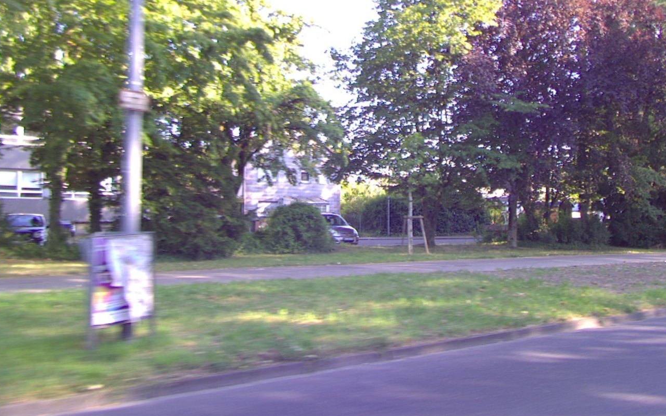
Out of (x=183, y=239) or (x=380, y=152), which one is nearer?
(x=183, y=239)

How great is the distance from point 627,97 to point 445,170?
8166mm

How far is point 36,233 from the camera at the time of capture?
18091 millimetres

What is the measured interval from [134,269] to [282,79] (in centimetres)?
1252

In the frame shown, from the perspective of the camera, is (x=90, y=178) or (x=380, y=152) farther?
(x=380, y=152)

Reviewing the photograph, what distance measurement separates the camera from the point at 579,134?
23.2m

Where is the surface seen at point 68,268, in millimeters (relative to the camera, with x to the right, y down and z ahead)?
(-5769, 1263, 11285)

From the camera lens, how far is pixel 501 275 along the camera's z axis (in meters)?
11.1

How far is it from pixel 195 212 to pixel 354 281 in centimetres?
770

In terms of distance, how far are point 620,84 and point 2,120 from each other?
22.3 meters

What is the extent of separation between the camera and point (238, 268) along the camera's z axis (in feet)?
39.0

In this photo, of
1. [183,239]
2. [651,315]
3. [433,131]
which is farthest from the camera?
[433,131]

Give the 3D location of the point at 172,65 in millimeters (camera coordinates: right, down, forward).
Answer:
(-4078, -3459, 12966)

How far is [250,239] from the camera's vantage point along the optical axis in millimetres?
18984

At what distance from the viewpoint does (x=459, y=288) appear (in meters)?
9.12

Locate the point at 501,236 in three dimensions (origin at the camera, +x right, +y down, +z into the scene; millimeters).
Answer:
(9085, 1489, 27319)

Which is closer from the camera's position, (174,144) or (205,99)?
(174,144)

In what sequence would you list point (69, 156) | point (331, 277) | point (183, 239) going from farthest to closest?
point (69, 156)
point (183, 239)
point (331, 277)

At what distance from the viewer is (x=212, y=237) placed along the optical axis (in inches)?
655

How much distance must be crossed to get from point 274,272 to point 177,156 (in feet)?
23.7

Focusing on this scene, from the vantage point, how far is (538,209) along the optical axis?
90.4 ft

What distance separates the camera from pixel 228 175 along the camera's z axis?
16392mm

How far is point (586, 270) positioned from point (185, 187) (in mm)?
11332
